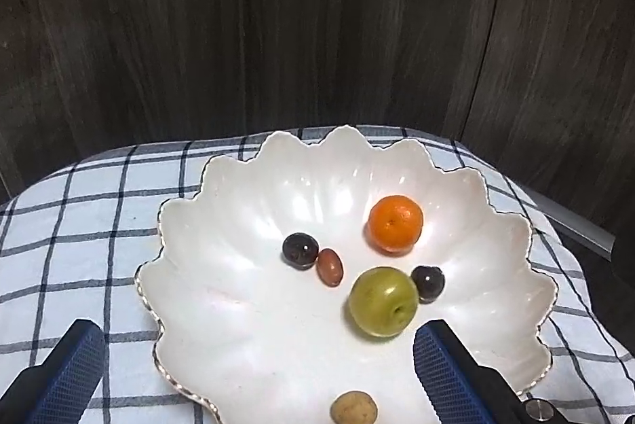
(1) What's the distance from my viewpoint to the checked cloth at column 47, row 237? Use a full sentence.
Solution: The checked cloth at column 47, row 237 appears at a camera distance of 357 millimeters.
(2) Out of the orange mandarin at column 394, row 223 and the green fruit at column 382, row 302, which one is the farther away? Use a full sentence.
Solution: Seen from the camera, of the orange mandarin at column 394, row 223 and the green fruit at column 382, row 302 the further one is the orange mandarin.
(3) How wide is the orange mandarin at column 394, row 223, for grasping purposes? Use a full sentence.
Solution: The orange mandarin at column 394, row 223 measures 45 millimeters across.
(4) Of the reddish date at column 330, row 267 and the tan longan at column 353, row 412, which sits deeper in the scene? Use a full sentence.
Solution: Between the reddish date at column 330, row 267 and the tan longan at column 353, row 412, the more distant from the lens is the reddish date.
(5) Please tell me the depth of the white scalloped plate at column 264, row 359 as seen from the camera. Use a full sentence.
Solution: Relative to the camera, the white scalloped plate at column 264, row 359 sits at a depth of 274 millimeters.
